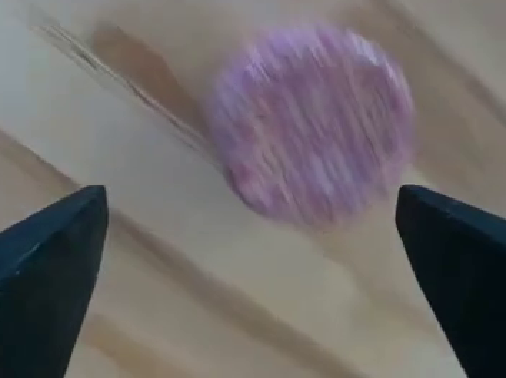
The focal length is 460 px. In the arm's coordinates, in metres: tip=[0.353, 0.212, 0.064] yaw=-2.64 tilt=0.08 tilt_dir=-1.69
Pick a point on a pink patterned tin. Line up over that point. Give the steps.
Pink patterned tin: at (313, 141)
Spot straight below the gripper: (248, 157)
Error right in the picture ≈ 0.020 m
Error up in the picture ≈ 0.005 m
Picture right, in the arm's axes = (cos(yaw), sin(yaw)) = (cos(-2.64), sin(-2.64)) = (-0.877, -0.481)
Picture up, in the arm's axes = (-sin(yaw), cos(yaw)) = (0.481, -0.877)
Move = error right × picture right + error up × picture up = 0.020 × (-0.877, -0.481) + 0.005 × (0.481, -0.877) = (-0.015, -0.014) m
Target = tip + move = (0.353, 0.212) + (-0.015, -0.014) = (0.338, 0.198) m
Distance to move = √((-0.015)² + (-0.014)²) = 0.021 m
Lined up to begin with (within 0.02 m)? 0.021 ≥ 0.02, so no
